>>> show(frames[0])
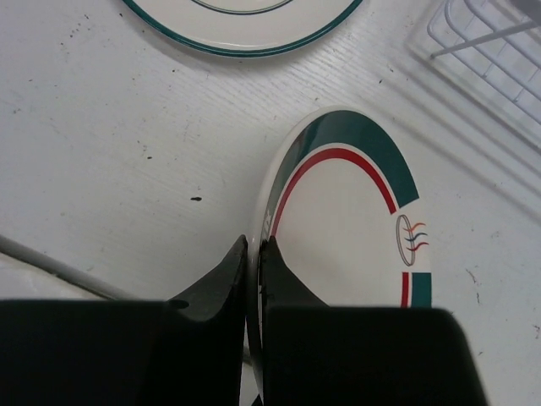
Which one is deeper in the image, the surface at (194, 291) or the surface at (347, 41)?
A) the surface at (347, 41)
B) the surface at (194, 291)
A) the surface at (347, 41)
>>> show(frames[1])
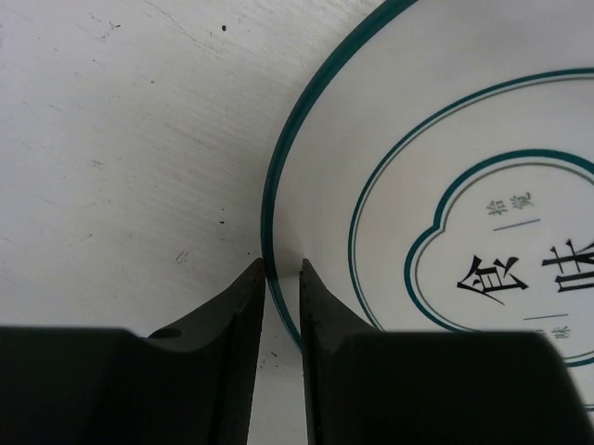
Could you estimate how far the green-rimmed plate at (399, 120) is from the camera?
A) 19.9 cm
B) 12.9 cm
B) 12.9 cm
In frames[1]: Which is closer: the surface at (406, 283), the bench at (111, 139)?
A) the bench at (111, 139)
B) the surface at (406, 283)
A) the bench at (111, 139)
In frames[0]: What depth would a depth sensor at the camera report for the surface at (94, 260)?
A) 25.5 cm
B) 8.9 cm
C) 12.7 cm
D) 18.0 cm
A) 25.5 cm
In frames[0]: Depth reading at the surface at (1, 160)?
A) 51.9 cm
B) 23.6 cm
B) 23.6 cm
